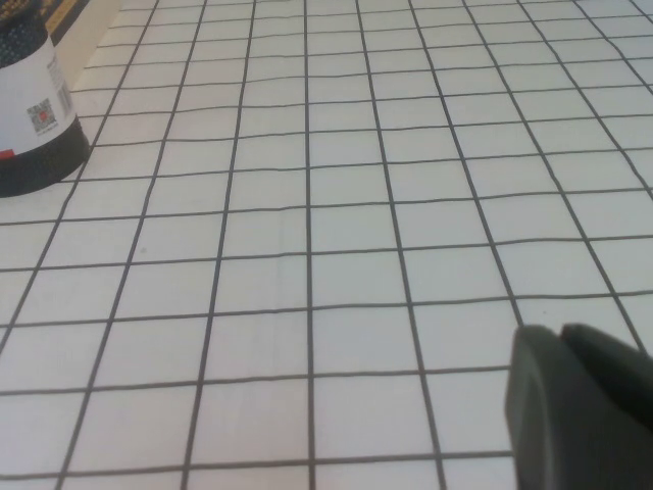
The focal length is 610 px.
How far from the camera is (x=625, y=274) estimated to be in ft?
0.992

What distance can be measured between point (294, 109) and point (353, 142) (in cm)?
6.1

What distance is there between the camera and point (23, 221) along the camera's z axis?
35.9 centimetres

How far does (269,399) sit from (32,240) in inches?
6.97

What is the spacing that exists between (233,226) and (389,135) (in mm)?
128

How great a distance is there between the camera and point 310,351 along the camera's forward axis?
276 millimetres

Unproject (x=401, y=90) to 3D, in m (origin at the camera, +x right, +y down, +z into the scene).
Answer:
(0.060, -0.118, 0.449)

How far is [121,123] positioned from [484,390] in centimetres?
31.2

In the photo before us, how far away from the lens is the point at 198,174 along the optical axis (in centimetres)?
38.5

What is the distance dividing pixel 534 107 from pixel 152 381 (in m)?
0.308

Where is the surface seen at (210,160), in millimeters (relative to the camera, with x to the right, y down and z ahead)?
(-69, -59, 395)

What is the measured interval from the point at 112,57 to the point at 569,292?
1.340ft

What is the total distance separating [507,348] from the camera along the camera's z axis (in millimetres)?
272

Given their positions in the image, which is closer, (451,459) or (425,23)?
(451,459)

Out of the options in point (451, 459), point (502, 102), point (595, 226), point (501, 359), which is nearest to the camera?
point (451, 459)

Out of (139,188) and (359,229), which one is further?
(139,188)

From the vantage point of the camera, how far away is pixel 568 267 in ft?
1.007

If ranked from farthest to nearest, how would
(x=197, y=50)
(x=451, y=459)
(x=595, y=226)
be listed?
(x=197, y=50) > (x=595, y=226) > (x=451, y=459)

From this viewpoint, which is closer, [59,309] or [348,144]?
[59,309]

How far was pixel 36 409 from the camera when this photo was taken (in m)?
0.262

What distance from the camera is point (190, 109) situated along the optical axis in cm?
44.6

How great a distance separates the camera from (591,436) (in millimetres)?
79

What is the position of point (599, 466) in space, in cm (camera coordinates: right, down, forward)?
(3.3, 2.5, 7.3)
